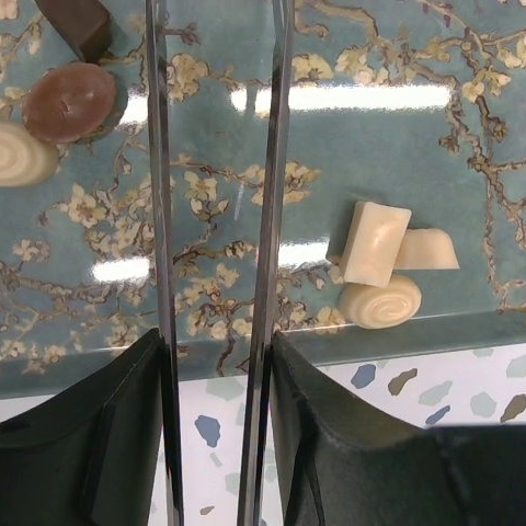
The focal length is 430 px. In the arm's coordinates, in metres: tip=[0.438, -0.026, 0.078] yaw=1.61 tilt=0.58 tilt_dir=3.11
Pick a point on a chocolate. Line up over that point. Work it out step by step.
Chocolate: pixel (69, 103)
Where the gripper would land: (216, 287)
Error right in the image: about -0.052 m
Error up in the image: about 0.078 m
Image right, in the arm's axes = (cos(yaw), sin(yaw)) = (cos(1.61), sin(1.61)) = (-0.039, 0.999)
Image up, in the arm's axes = (-sin(yaw), cos(yaw)) = (-0.999, -0.039)
Move = error right * image right + error up * image up = -0.052 * (-0.039, 0.999) + 0.078 * (-0.999, -0.039) = (-0.076, -0.055) m
Goal = tip + move = (0.438, -0.026) + (-0.076, -0.055) = (0.362, -0.081) m
Distance to move = sqrt((-0.076)^2 + (-0.055)^2) = 0.094 m
Lined up before moving (within 0.02 m)? 0.094 >= 0.02, so no
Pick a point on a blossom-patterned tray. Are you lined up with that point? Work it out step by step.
Blossom-patterned tray: pixel (438, 110)
Where the gripper would land: (216, 287)
Error right in the image: about 0.097 m
Error up in the image: about 0.080 m
Image right, in the arm's axes = (cos(yaw), sin(yaw)) = (cos(1.61), sin(1.61)) = (-0.039, 0.999)
Image up, in the arm's axes = (-sin(yaw), cos(yaw)) = (-0.999, -0.039)
Move = error right * image right + error up * image up = 0.097 * (-0.039, 0.999) + 0.080 * (-0.999, -0.039) = (-0.084, 0.094) m
Goal = tip + move = (0.438, -0.026) + (-0.084, 0.094) = (0.354, 0.068) m
Distance to move = sqrt((-0.084)^2 + 0.094^2) = 0.126 m
Lined up (within 0.02 m)? 0.126 >= 0.02, so no
